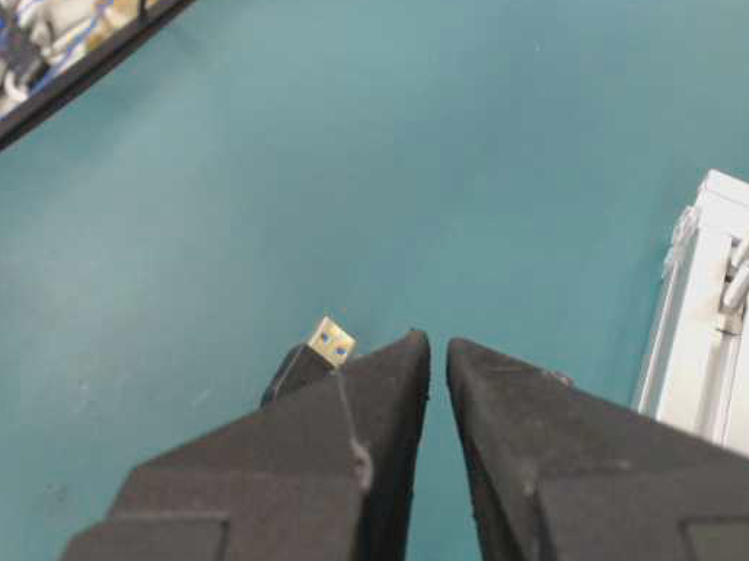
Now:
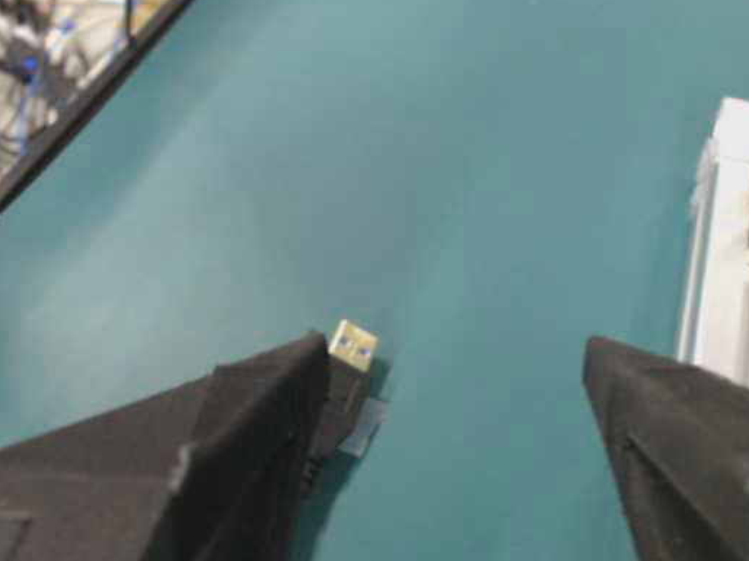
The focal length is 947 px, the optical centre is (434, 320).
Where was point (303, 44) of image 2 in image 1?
[313, 49]
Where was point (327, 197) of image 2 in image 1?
[319, 200]
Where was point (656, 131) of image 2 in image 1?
[639, 191]
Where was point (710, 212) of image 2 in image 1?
[685, 273]
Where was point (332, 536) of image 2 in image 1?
hidden
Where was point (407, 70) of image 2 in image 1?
[411, 92]
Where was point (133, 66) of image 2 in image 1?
[142, 40]
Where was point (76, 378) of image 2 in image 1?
[48, 335]
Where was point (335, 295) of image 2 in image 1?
[317, 295]
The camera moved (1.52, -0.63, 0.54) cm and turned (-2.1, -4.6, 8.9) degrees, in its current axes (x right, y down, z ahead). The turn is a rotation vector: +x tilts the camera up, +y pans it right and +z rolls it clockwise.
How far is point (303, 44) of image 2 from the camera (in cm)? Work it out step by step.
Match in image 1: (313, 49)
Lens distortion: small
With the camera's turn undone = (313, 49) rotated by (2.1, 4.6, -8.9) degrees = (345, 30)
Shift in x = 345 - 303 = 42 px
Pixels from centre = 345 - 434 = -89 px
Depth = (focal length * move right - pixels from centre * move ahead) / shift = (947 * 1.52 - (-89) * 0.54) / 42 = (1439.44 - (-48.06)) / 42 = 1487.5 / 42 = 35.4 cm
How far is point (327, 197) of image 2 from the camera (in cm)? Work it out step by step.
Match in image 1: (319, 200)
Lens distortion: small
With the camera's turn undone = (319, 200) rotated by (2.1, 4.6, -8.9) degrees = (375, 179)
Shift in x = 375 - 327 = 48 px
Pixels from centre = 375 - 434 = -59 px
Depth = (focal length * move right - pixels from centre * move ahead) / shift = (947 * 1.52 - (-59) * 0.54) / 48 = (1439.44 - (-31.86)) / 48 = 1471.3 / 48 = 30.7 cm
